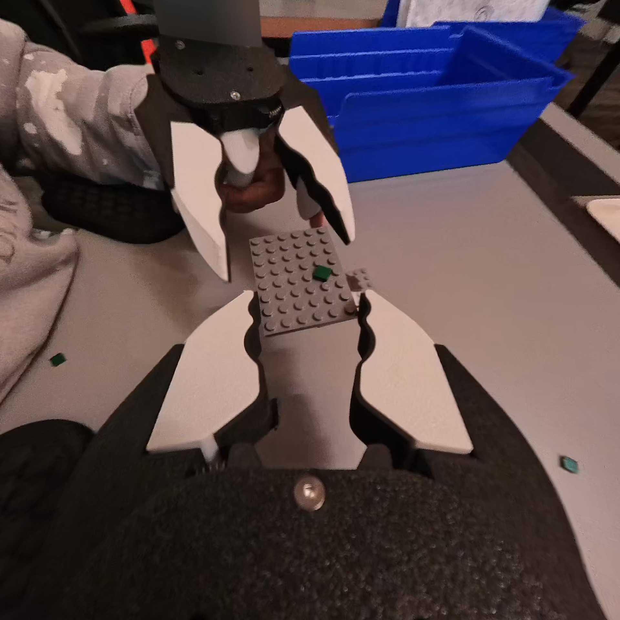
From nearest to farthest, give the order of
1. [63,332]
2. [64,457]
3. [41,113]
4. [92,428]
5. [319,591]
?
[319,591] → [64,457] → [92,428] → [63,332] → [41,113]

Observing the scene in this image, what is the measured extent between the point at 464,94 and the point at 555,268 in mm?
209

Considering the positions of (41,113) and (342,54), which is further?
(342,54)

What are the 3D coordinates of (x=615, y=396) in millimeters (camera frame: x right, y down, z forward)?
(241, 68, 205)

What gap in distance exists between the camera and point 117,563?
41mm

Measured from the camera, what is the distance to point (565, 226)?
1.028ft

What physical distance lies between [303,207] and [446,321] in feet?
0.53

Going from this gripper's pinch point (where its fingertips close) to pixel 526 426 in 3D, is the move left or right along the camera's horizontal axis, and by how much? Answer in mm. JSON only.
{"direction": "right", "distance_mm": 159}

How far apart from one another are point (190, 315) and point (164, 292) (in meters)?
0.04

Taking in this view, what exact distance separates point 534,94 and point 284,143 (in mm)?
343

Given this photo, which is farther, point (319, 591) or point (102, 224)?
point (102, 224)

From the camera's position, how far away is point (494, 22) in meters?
0.42

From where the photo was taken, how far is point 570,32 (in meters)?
0.45

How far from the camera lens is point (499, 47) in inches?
14.13

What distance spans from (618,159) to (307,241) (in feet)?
1.89

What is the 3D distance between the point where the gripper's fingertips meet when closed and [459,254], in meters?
0.22

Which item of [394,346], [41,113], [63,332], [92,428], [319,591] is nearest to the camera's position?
[319,591]

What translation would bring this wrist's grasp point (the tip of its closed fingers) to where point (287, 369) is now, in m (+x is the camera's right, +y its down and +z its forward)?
(-0.018, 0.056, 0.064)

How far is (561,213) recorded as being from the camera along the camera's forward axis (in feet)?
1.07

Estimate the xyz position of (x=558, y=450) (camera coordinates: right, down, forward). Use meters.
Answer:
(0.175, 0.099, 0.183)

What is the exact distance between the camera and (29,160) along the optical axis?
293 millimetres

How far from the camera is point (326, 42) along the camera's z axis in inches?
14.59

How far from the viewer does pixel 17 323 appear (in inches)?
7.45

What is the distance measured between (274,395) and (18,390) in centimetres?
18.9

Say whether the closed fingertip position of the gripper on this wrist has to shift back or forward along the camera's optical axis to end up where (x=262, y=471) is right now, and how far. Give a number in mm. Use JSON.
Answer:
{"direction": "back", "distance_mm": 91}

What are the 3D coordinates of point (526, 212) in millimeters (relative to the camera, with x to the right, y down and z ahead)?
(270, -121, 324)

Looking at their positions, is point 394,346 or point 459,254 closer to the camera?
point 394,346
